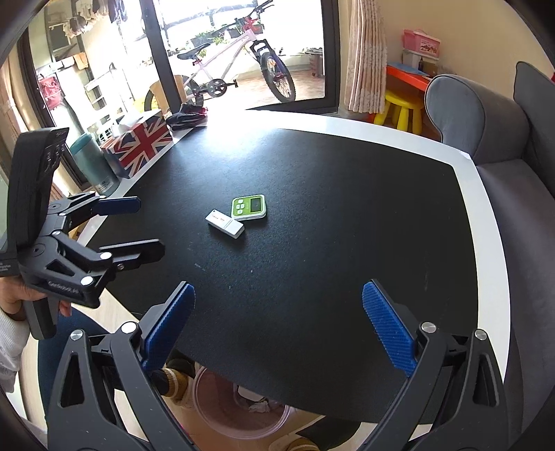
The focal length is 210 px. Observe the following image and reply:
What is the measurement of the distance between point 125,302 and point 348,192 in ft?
1.169

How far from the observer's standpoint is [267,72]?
128.3cm

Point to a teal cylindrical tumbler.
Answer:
(91,165)

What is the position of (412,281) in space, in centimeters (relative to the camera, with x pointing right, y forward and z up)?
(15.6, 20.5, -6.5)

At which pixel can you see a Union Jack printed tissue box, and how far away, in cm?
(139,144), 40.1 cm

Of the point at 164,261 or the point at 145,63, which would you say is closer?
the point at 164,261

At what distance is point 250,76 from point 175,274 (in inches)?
69.01

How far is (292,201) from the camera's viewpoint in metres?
0.301

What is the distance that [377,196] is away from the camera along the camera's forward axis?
0.289 m

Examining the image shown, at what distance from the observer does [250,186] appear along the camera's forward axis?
1.086 ft

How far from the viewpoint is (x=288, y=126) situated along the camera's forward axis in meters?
0.446

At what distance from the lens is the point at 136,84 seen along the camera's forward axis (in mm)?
1971

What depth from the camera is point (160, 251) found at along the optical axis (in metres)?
0.145

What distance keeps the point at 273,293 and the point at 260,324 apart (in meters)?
0.037

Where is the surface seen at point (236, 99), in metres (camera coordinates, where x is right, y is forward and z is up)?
(-0.323, 1.475, 1.007)

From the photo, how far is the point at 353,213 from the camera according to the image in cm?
27.4

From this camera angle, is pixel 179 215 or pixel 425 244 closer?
pixel 425 244

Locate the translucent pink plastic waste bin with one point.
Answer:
(242, 419)

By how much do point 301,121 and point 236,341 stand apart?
457 mm

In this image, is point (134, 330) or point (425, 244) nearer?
point (134, 330)
